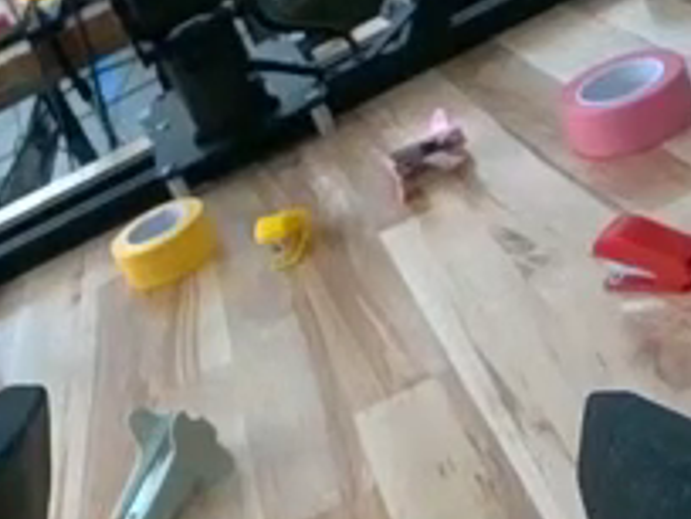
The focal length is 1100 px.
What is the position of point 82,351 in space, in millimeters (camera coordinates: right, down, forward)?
(-147, 51, 600)

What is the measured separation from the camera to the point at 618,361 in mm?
396

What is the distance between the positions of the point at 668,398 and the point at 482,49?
0.419m

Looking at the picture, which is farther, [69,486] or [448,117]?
[448,117]

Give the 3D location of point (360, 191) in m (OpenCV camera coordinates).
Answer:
(0.007, -0.038, 0.622)

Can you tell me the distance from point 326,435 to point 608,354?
0.111 m

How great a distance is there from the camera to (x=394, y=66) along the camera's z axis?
0.755 m

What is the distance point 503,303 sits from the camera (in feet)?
1.511

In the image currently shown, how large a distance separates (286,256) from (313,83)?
20.0cm

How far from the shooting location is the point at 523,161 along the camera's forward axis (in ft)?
1.865

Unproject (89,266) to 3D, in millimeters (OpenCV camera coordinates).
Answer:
(-170, 4, 714)

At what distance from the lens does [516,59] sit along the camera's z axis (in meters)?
0.700

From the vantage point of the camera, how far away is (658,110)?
52.0 centimetres

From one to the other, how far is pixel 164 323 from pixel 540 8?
0.353 m

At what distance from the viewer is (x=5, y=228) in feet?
2.633

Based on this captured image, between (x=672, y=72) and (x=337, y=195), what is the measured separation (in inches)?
7.79

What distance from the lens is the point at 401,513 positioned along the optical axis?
1.226 ft

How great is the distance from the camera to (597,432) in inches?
4.25

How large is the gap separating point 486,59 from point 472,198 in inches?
7.71
